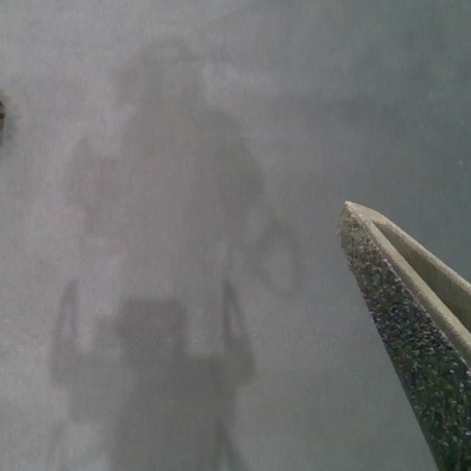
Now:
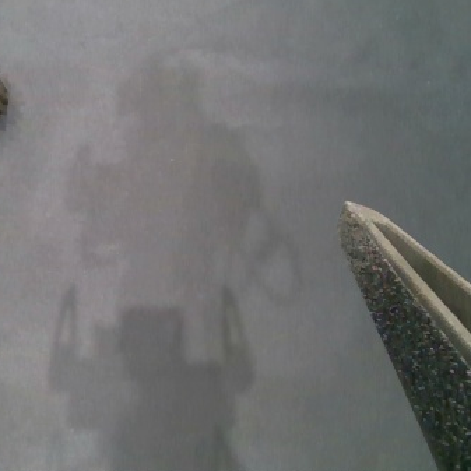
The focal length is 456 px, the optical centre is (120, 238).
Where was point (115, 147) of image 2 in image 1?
[113, 161]
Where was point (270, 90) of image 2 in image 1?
[270, 101]
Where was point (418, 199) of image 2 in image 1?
[420, 212]
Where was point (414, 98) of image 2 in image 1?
[416, 109]
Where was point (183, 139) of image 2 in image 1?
[182, 152]
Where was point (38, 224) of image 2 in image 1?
[35, 239]
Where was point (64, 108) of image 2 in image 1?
[62, 121]
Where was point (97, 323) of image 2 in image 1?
[95, 339]
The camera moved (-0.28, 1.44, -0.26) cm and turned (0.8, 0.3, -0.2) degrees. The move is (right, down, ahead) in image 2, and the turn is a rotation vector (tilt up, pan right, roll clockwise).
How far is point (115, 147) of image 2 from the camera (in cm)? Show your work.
Same point in image 1: (113, 161)
Lens distortion: small
Corrected for the turn = (113, 161) rotated by (-0.8, -0.3, 0.2) degrees = (111, 167)
Disparity in y = 167 - 147 = 20 px
Pixels from centre = 167 - 238 = -71 px
Depth = (focal length * move down - pixels from centre * move ahead) / disparity = (456 * 1.44 - (-71) * (-0.26)) / 20 = (656.64 - 18.46) / 20 = 638.18 / 20 = 31.9 cm
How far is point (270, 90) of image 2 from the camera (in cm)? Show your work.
Same point in image 1: (270, 101)
Lens distortion: small
Corrected for the turn = (270, 101) rotated by (-0.8, -0.3, 0.2) degrees = (267, 109)
Disparity in y = 109 - 90 = 19 px
Pixels from centre = 109 - 238 = -129 px
Depth = (focal length * move down - pixels from centre * move ahead) / disparity = (456 * 1.44 - (-129) * (-0.26)) / 19 = (656.64 - 33.54) / 19 = 623.1 / 19 = 32.8 cm
